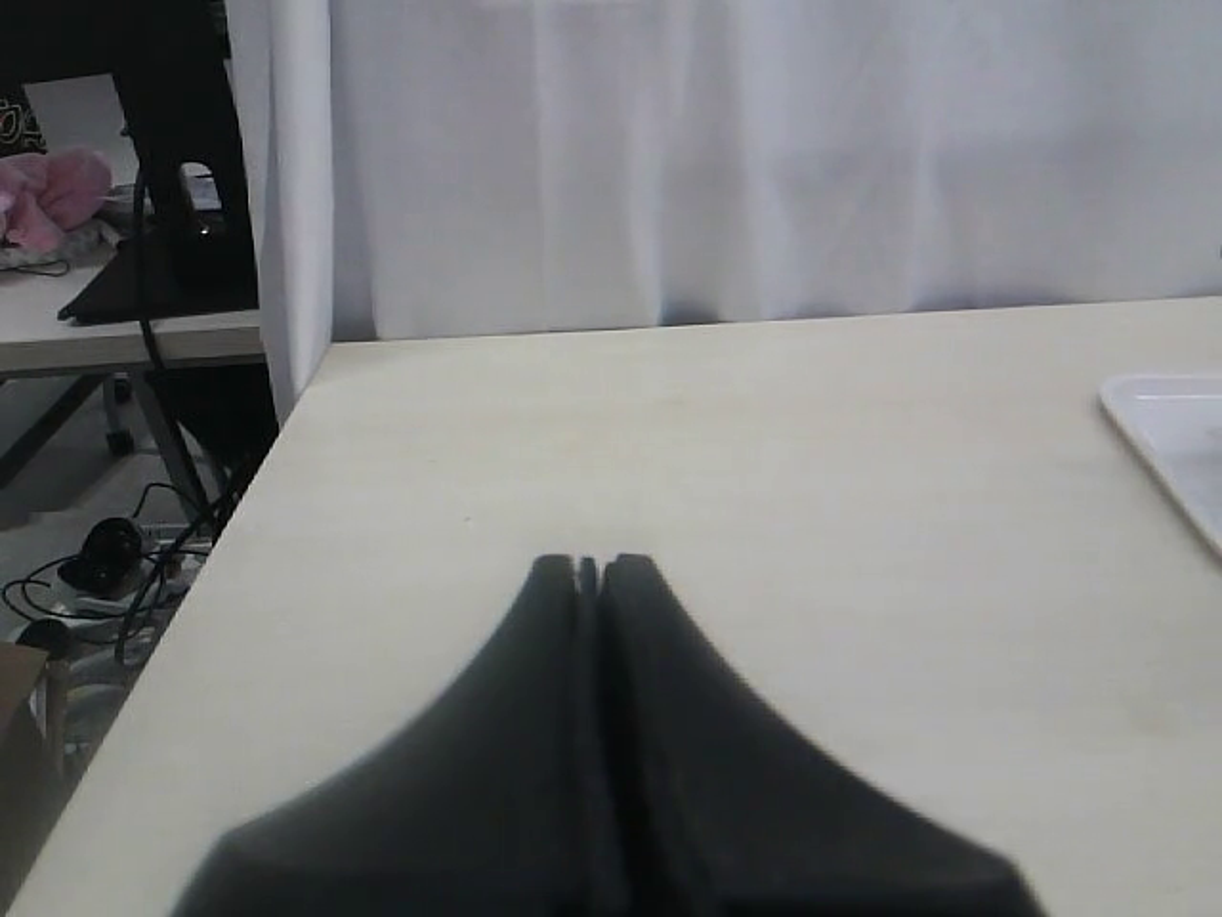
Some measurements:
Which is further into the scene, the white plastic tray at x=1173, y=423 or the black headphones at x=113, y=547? the black headphones
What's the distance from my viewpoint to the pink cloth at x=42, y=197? 90.3 cm
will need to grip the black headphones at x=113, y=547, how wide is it 12.5 cm
